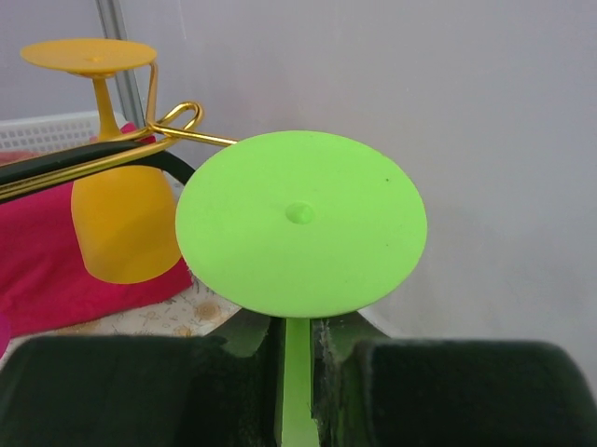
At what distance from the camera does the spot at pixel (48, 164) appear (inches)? about 5.6 inches
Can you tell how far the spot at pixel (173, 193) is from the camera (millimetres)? about 304 millimetres
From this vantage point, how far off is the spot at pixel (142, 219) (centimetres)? about 27.7 centimetres
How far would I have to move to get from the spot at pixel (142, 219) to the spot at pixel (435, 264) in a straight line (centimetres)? about 26.0 centimetres
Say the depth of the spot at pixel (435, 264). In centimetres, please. about 34.5 centimetres
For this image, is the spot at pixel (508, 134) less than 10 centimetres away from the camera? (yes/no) no
